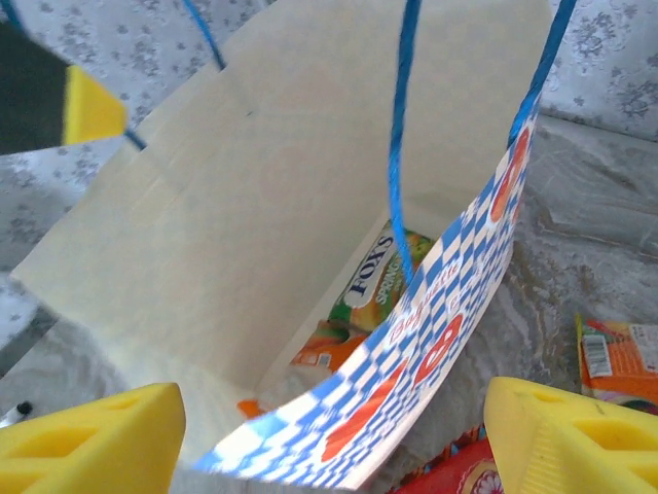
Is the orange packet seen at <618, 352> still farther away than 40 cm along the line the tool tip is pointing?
no
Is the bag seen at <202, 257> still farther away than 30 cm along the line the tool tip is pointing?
no
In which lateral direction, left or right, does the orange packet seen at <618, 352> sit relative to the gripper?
right
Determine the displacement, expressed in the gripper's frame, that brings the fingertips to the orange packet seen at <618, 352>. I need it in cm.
right by 22.9 cm / down by 13.9 cm / forward by 18.0 cm
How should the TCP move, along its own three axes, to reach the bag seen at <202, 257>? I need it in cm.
left by 10.2 cm / down by 7.1 cm / forward by 21.6 cm
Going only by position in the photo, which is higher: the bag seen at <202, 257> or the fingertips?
the bag seen at <202, 257>
